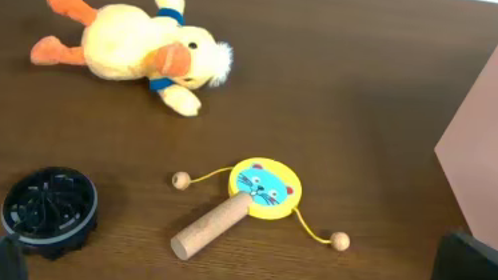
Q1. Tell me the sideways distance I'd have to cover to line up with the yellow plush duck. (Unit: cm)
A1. 7.3 cm to the left or so.

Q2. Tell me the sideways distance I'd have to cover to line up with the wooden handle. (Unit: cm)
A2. 1.7 cm to the left or so.

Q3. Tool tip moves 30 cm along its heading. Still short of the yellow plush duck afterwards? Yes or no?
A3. no

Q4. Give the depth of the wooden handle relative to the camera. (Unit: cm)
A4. Close to 25.1 cm.

